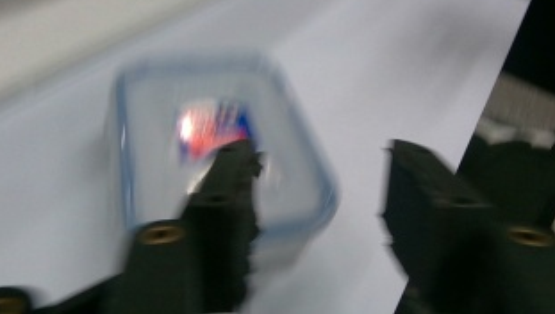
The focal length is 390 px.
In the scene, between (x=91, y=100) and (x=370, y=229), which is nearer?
(x=370, y=229)

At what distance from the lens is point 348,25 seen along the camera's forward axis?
36.2 centimetres

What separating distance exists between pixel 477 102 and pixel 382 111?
0.087 metres

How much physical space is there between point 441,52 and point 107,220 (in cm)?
31.0

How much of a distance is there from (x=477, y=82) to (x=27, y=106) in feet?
1.116

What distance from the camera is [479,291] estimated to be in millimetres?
73

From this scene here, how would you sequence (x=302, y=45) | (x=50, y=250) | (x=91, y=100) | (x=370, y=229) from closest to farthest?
(x=50, y=250)
(x=370, y=229)
(x=91, y=100)
(x=302, y=45)

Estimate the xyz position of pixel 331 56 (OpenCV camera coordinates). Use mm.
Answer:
(45, -85, 324)

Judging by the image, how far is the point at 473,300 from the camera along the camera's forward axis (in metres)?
0.075

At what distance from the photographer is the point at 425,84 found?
1.035 ft

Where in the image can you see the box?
(175, 123)

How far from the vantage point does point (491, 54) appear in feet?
1.191

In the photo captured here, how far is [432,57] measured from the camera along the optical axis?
34.4 centimetres

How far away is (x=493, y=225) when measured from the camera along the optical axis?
74 millimetres

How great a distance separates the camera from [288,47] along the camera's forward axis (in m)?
0.325

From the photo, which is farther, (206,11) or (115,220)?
(206,11)

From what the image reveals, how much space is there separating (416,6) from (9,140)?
38.4cm

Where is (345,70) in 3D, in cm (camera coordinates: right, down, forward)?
(5.5, -7.0, 31.4)
